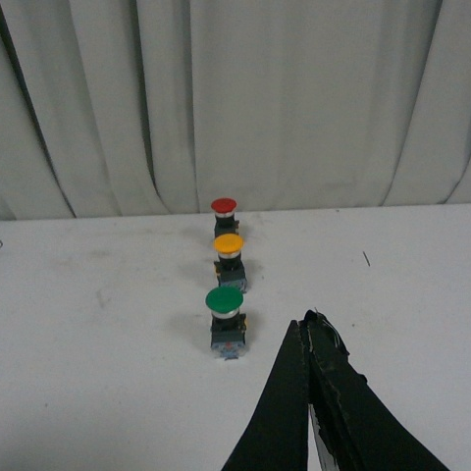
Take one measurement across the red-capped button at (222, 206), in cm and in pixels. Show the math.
Real size: about 3.7 cm
Endpoints: (211, 206), (235, 206)
Size in pixels = 235 - 211 = 24 px
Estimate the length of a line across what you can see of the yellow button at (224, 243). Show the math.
Real size: about 3.6 cm
Endpoints: (214, 243), (242, 243)
Size in pixels = 242 - 214 = 28 px
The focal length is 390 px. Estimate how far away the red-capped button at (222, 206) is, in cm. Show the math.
Distance = focal length * real size / size in pixels = 390 * 3.7 / 24 = 60.1 cm
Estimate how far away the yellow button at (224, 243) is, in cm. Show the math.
Distance = focal length * real size / size in pixels = 390 * 3.6 / 28 = 50.1 cm
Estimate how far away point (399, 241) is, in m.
0.624
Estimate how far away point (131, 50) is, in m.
0.540
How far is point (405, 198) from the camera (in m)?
0.711
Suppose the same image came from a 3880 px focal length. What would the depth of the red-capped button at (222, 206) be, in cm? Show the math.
Distance = focal length * real size / size in pixels = 3880 * 3.7 / 24 = 598.2 cm
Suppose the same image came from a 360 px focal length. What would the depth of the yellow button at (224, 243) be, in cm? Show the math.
Distance = focal length * real size / size in pixels = 360 * 3.6 / 28 = 46.3 cm
